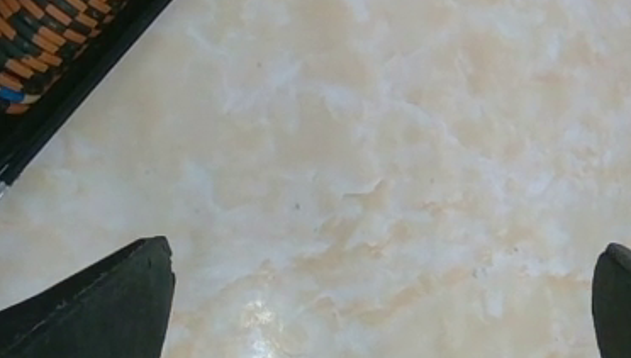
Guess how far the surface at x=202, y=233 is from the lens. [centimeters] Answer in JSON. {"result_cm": 34.3}
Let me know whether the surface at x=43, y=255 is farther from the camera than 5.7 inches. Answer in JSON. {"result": true}
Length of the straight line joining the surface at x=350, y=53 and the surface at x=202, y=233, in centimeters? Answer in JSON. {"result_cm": 12.8}
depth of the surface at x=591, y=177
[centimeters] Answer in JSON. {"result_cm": 46.9}
